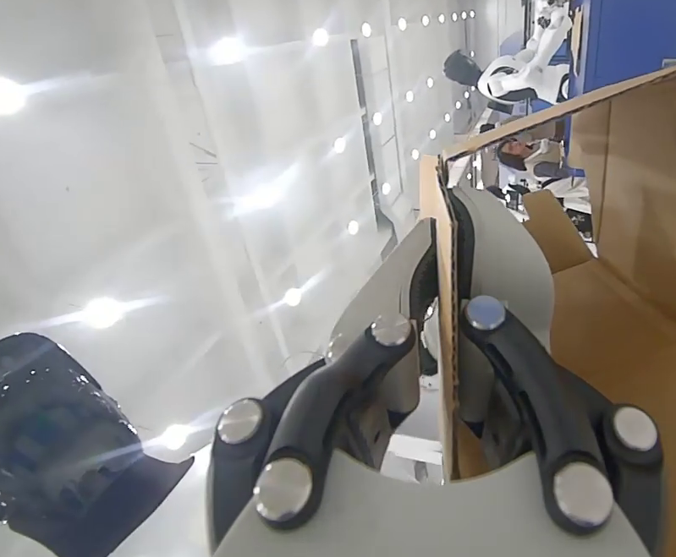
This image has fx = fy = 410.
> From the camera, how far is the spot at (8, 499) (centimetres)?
I'd say 48.2 cm.
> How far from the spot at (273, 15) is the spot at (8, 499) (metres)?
5.535 m
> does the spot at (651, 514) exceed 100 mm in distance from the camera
Nope
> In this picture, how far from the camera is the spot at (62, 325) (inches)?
Approximately 155.9 in.
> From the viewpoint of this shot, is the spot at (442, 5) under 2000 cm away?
Yep
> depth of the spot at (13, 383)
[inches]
The depth is 20.2 in.
